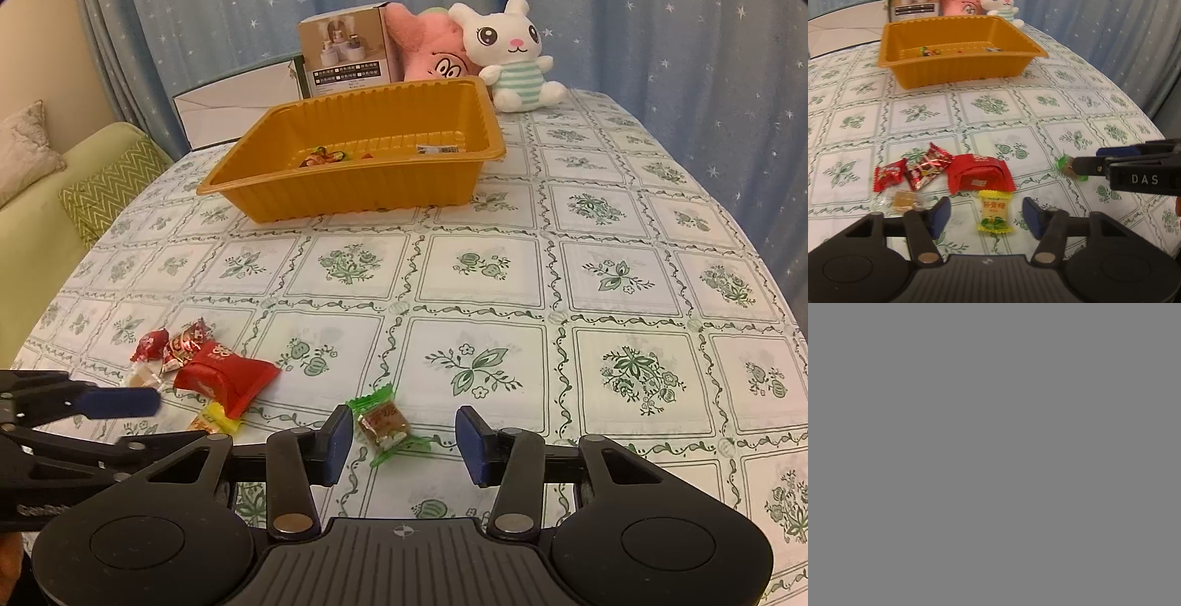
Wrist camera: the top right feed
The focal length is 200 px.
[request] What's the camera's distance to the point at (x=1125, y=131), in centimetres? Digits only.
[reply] 30.4
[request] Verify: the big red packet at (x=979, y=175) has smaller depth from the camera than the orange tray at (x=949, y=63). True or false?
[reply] true
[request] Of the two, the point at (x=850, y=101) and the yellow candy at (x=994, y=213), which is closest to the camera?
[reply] yellow candy at (x=994, y=213)
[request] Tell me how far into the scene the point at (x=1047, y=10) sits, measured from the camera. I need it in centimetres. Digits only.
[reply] 69.5
